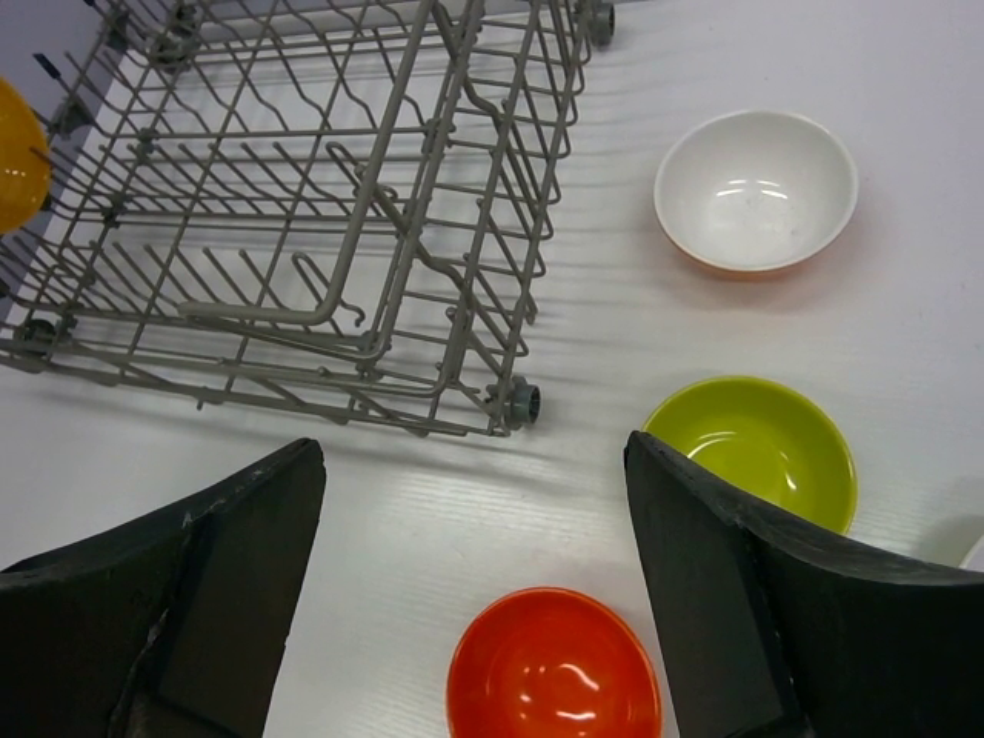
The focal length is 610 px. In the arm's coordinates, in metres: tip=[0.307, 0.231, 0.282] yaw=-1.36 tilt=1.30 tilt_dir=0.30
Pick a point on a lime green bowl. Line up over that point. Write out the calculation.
Lime green bowl: at (754, 431)
Where the gripper would land: (610, 565)
Error right in the picture ≈ 0.093 m
Error up in the picture ≈ 0.070 m
Picture right, in the arm's axes = (cos(yaw), sin(yaw)) = (cos(-1.36), sin(-1.36)) = (0.209, -0.978)
Picture up, in the arm's axes = (-sin(yaw), cos(yaw)) = (0.978, 0.209)
Move = error right × picture right + error up × picture up = 0.093 × (0.209, -0.978) + 0.070 × (0.978, 0.209) = (0.088, -0.076) m
Goal = tip + move = (0.307, 0.231) + (0.088, -0.076) = (0.395, 0.155) m
Length of the move = √(0.088² + (-0.076)²) = 0.116 m
Already lined up (within 0.02 m)? 0.116 ≥ 0.02, so no
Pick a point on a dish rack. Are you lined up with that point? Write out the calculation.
Dish rack: at (305, 191)
Where the gripper would land: (610, 565)
Error right in the picture ≈ -0.228 m
Error up in the picture ≈ 0.310 m
Picture right, in the arm's axes = (cos(yaw), sin(yaw)) = (cos(-1.36), sin(-1.36)) = (0.209, -0.978)
Picture up, in the arm's axes = (-sin(yaw), cos(yaw)) = (0.978, 0.209)
Move = error right × picture right + error up × picture up = -0.228 × (0.209, -0.978) + 0.310 × (0.978, 0.209) = (0.256, 0.288) m
Goal = tip + move = (0.307, 0.231) + (0.256, 0.288) = (0.563, 0.519) m
Length of the move = √(0.256² + 0.288²) = 0.385 m
Lined up (within 0.02 m)? 0.385 ≥ 0.02, so no
